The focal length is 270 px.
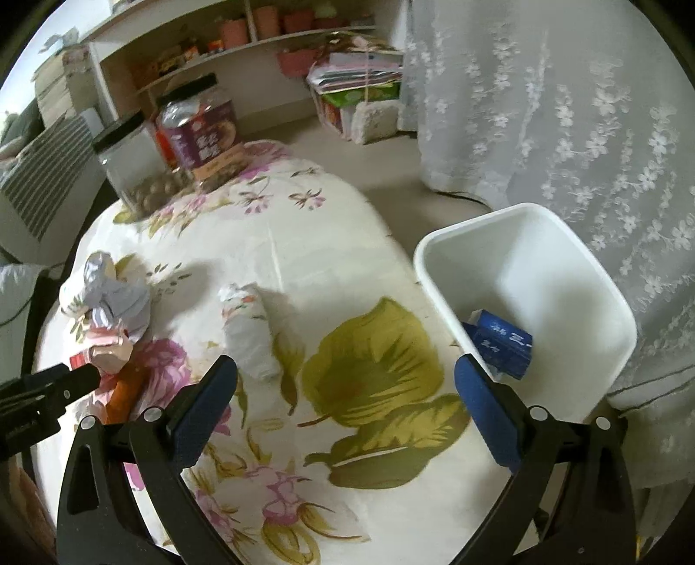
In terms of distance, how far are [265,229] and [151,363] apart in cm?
18.4

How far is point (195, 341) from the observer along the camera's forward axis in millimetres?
207

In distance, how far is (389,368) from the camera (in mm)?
184

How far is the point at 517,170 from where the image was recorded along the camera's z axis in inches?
16.43

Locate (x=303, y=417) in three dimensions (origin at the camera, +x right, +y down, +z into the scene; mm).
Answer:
(-31, 93, 169)

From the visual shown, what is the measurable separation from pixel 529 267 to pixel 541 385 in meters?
0.19

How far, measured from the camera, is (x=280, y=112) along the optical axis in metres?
1.04

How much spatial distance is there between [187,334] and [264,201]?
17.9 cm

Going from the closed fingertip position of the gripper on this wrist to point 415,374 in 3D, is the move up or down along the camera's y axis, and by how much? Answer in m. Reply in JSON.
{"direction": "down", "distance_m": 0.028}

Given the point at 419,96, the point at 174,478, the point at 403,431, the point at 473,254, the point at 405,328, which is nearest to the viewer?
the point at 174,478

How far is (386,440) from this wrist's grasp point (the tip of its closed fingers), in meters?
0.08

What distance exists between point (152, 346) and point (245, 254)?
135mm

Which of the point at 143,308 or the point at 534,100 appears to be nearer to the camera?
the point at 143,308

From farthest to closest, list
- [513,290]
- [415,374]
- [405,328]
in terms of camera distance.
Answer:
[513,290] > [405,328] > [415,374]

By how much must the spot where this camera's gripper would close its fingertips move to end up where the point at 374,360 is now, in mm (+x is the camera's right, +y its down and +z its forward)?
(18, 19, 59)

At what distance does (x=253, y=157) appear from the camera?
38.3 centimetres

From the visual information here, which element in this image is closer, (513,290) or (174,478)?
(174,478)

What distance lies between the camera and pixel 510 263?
13.58 inches

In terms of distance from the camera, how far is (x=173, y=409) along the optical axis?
67 mm

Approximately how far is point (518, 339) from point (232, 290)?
39.5 centimetres

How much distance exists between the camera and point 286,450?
155 millimetres

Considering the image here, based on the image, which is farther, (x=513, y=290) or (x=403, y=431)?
(x=513, y=290)

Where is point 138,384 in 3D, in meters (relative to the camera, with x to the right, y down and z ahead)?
(-0.188, 0.090, 0.173)

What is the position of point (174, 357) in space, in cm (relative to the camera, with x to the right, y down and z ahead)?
(-15.6, 6.6, 19.9)

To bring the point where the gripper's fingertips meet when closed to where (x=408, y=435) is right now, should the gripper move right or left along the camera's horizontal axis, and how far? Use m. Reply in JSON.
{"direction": "right", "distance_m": 0.039}

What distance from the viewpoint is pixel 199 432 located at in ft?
0.23

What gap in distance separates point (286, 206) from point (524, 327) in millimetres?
406
